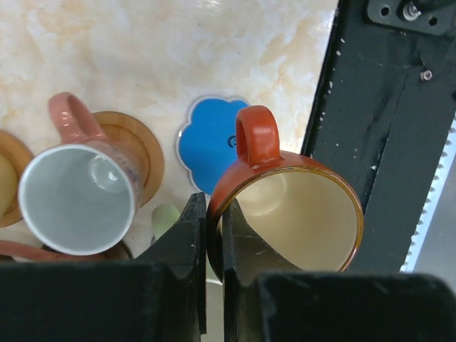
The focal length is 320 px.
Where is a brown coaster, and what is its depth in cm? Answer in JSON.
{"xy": [125, 129], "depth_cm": 26.7}
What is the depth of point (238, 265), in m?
0.072
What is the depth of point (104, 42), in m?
0.258
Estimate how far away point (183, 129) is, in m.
0.274
